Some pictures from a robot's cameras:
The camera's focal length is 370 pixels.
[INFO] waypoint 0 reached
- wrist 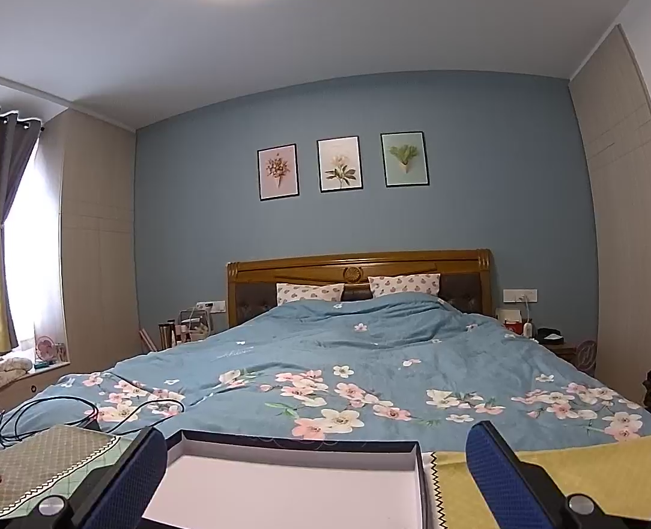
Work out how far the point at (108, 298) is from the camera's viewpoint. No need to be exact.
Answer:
around 254 cm
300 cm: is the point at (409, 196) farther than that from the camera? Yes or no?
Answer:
no
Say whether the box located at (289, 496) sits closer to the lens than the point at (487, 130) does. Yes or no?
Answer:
yes
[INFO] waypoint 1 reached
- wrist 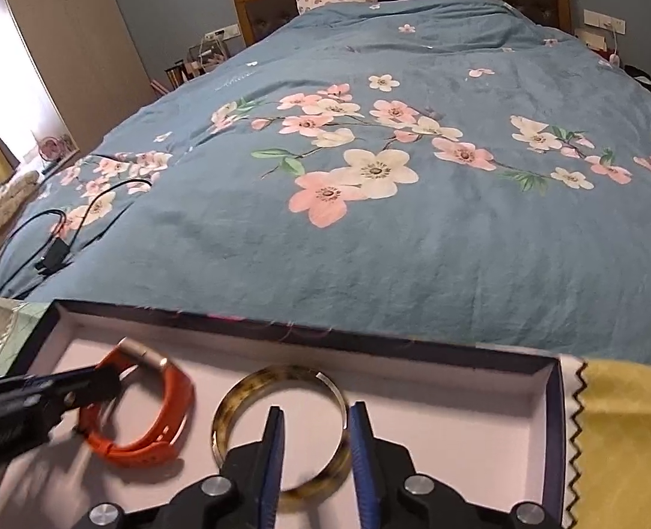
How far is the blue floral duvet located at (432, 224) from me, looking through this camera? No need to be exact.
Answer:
around 33 cm
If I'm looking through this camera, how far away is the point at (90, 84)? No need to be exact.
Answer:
around 189 cm
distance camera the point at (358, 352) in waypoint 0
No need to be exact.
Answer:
around 130 cm
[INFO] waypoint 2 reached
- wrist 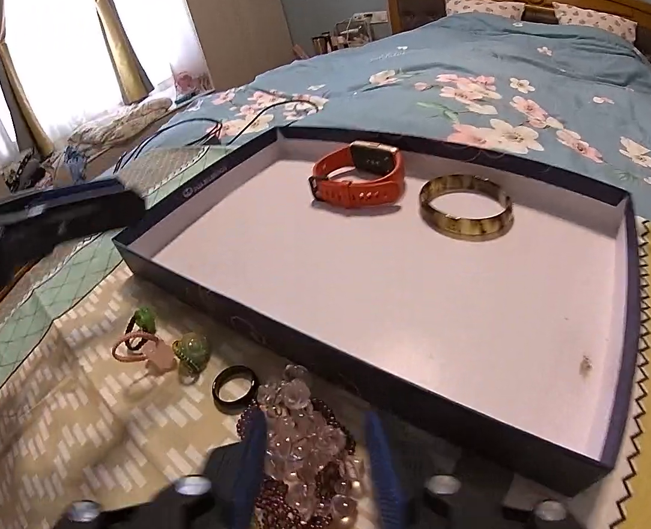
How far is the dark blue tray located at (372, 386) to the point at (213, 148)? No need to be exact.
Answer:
around 37 cm
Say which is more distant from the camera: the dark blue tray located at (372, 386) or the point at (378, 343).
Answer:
the point at (378, 343)
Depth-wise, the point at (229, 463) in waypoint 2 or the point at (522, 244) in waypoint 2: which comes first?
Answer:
the point at (229, 463) in waypoint 2
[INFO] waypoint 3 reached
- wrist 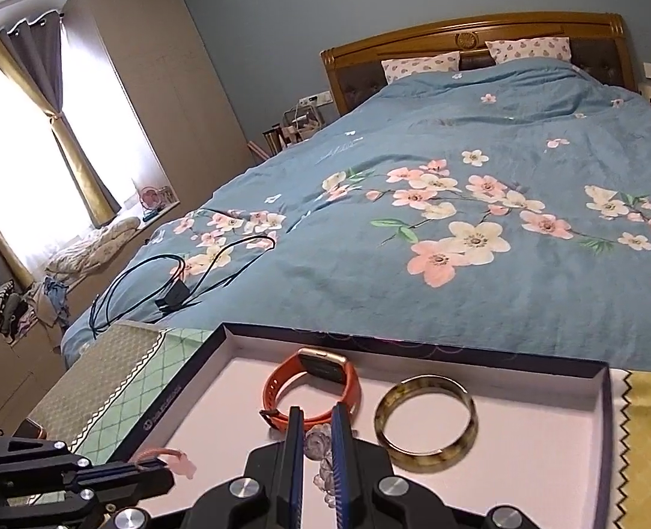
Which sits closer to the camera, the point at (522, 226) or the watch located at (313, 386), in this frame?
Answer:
the watch located at (313, 386)
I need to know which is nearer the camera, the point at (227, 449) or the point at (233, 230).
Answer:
the point at (227, 449)
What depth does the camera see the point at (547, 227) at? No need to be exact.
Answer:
around 47 cm
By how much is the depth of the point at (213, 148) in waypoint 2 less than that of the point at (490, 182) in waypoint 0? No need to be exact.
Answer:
191 cm
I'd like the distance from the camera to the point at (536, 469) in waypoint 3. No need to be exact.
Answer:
around 15 cm
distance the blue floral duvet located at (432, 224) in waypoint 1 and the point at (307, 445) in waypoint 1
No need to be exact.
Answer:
around 25 cm
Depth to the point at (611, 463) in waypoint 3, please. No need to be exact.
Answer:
around 11 cm
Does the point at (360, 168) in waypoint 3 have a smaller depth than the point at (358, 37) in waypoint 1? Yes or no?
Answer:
yes
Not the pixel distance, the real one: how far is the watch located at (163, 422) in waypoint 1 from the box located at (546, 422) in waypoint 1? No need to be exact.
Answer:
around 16 cm
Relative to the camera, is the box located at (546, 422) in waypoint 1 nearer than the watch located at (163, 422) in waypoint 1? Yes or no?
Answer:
yes
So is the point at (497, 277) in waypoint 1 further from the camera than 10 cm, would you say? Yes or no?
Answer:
yes
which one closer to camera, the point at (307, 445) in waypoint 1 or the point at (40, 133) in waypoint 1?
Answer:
the point at (307, 445) in waypoint 1
